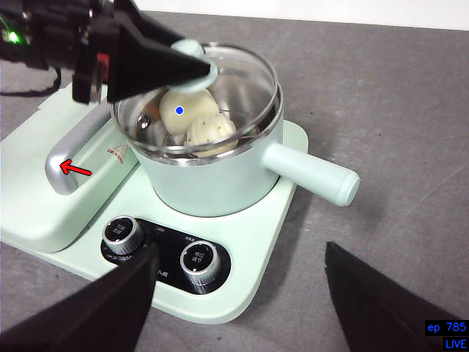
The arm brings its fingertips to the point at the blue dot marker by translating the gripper 3 in left, 0 in up and 10 in forward.
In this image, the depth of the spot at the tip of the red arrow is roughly 13 in.
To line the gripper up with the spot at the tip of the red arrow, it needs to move 7 in left.
